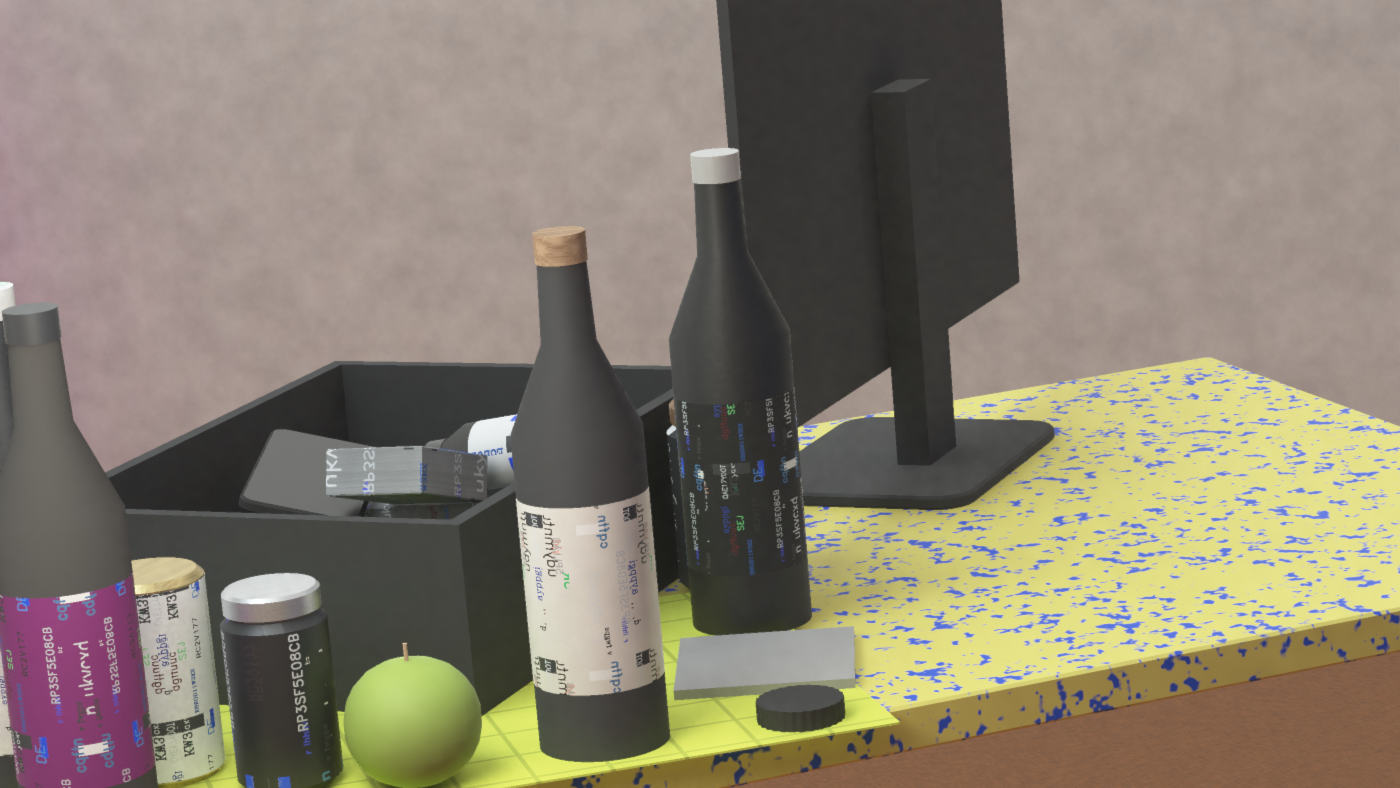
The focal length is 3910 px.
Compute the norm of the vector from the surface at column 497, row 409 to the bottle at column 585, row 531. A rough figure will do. 2 ft.
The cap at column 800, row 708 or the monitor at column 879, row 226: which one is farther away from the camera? The monitor.
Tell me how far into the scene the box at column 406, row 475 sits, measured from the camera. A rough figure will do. 8 ft.
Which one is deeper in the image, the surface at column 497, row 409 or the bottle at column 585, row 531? The surface at column 497, row 409.
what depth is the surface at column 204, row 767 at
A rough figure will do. 7 ft.
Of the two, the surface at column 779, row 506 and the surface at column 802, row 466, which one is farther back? The surface at column 802, row 466.
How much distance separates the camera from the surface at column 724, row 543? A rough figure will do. 8 ft.
